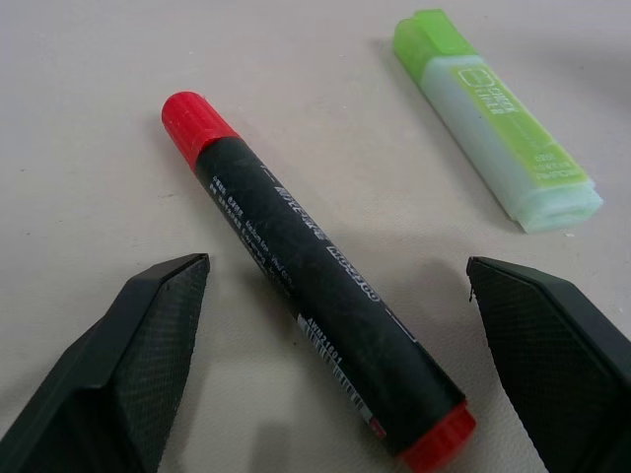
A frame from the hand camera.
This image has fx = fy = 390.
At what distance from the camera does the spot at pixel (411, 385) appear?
Depth: 7.7 centimetres.
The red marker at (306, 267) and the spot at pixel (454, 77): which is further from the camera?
The spot at pixel (454, 77) lies farther out.
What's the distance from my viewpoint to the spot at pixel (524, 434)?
Close to 8.6 centimetres.
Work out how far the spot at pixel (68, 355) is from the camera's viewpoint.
I'd estimate 6.0 centimetres.
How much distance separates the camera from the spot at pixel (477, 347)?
9.6 centimetres or so.
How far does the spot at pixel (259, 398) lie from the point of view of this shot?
It's about 9.0 centimetres away.
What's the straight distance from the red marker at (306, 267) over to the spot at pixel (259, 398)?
I get 3.2 centimetres.
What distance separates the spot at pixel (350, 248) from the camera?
The depth is 11.2 centimetres.
